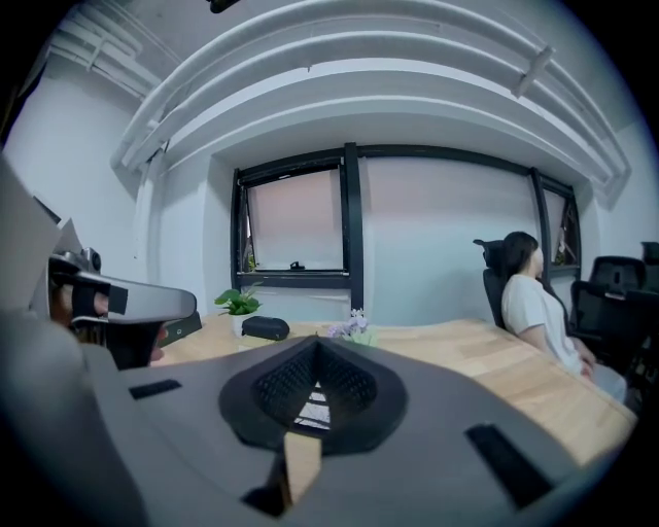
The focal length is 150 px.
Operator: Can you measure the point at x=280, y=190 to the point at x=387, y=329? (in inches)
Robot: The straight-line distance between the point at x=280, y=190 and the point at x=387, y=329 is 45.7 inches.
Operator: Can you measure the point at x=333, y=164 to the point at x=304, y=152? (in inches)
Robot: The straight-line distance between the point at x=333, y=164 and the point at x=304, y=152 is 9.6 inches.
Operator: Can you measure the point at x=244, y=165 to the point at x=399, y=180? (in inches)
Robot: The straight-line distance between the point at x=244, y=165 and the point at x=399, y=180 is 45.1 inches.
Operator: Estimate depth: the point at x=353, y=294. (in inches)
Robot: From where the picture was taken, the point at x=353, y=294 is about 34.8 inches away.
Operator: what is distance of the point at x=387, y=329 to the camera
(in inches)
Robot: The point at x=387, y=329 lies at roughly 22.0 inches from the camera.
